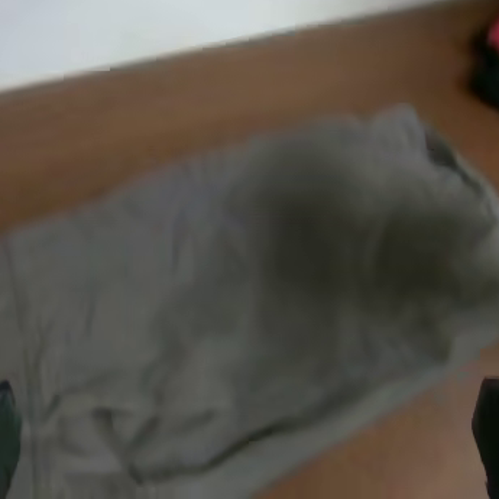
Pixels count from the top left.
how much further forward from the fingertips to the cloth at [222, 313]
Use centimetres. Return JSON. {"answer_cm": 24.1}
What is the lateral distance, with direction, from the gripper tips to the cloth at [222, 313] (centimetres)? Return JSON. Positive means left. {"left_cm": 2.2}
